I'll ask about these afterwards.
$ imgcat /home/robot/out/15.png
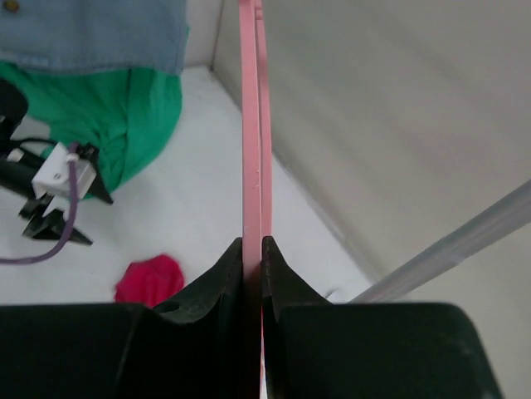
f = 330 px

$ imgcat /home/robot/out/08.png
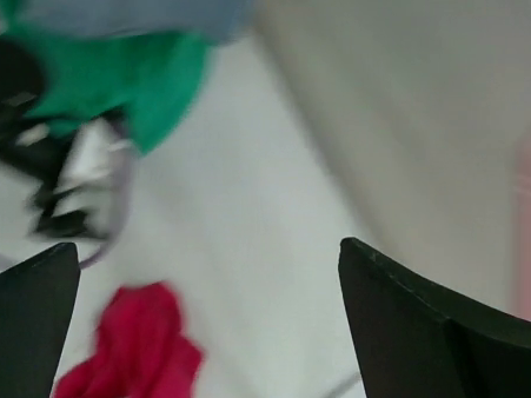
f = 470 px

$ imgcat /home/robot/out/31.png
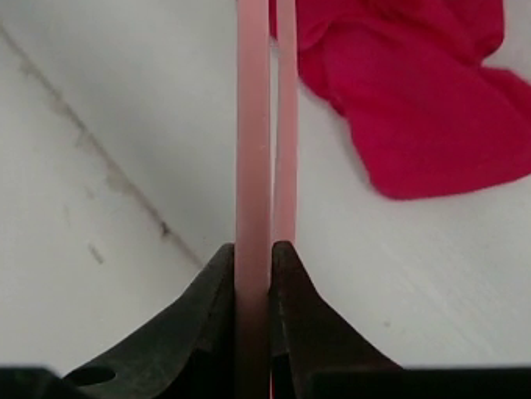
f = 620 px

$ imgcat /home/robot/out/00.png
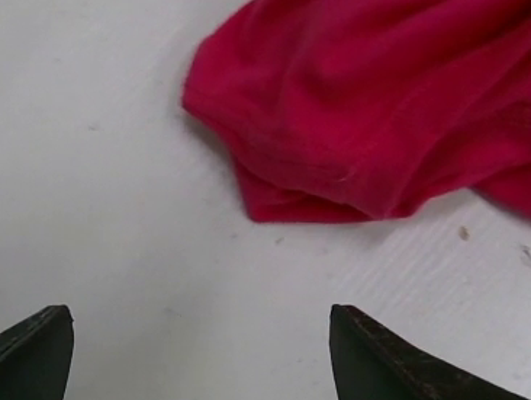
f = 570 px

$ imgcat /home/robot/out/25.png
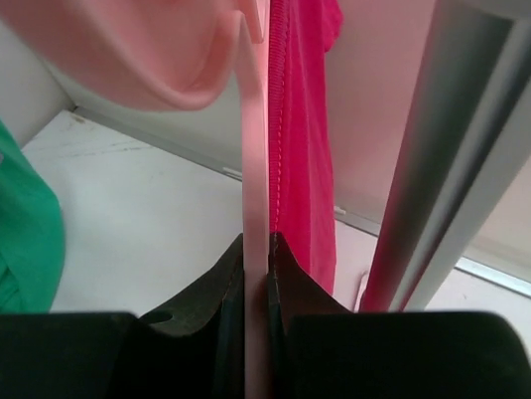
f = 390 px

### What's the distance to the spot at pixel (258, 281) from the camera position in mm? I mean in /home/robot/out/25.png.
106 mm

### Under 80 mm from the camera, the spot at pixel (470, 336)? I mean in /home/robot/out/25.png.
yes

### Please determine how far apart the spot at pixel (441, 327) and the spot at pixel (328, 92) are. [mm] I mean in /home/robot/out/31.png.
167 mm

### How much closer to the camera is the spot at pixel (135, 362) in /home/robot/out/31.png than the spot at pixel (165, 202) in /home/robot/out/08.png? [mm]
603 mm

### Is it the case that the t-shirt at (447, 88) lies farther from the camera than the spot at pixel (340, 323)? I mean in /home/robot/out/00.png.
yes

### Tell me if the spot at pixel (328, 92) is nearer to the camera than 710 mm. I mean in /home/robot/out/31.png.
yes

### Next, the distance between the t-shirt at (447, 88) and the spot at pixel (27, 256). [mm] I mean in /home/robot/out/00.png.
189 mm

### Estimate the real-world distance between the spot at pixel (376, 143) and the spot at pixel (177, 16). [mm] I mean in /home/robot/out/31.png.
179 mm

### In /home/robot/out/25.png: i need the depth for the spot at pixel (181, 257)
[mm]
643 mm

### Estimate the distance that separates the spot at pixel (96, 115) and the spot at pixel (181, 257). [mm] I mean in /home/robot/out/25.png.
397 mm

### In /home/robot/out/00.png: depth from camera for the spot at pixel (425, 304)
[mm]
242 mm

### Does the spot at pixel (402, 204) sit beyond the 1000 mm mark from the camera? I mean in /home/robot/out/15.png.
no

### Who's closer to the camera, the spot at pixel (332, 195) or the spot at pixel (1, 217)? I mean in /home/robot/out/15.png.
the spot at pixel (1, 217)

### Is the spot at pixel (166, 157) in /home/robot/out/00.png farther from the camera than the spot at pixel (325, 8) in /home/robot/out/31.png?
no

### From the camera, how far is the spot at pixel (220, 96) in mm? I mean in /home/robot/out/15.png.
900 mm

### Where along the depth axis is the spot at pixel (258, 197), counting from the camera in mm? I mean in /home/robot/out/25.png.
117 mm

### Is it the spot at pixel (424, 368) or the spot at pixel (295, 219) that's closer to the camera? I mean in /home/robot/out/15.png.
the spot at pixel (424, 368)

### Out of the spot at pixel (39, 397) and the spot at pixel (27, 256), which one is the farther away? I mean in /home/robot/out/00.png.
the spot at pixel (27, 256)

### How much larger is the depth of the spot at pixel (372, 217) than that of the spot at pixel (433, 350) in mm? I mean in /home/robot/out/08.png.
758 mm

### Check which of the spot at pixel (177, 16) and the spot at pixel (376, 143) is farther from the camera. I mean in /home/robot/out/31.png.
the spot at pixel (177, 16)

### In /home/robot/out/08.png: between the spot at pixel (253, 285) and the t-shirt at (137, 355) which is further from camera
the spot at pixel (253, 285)

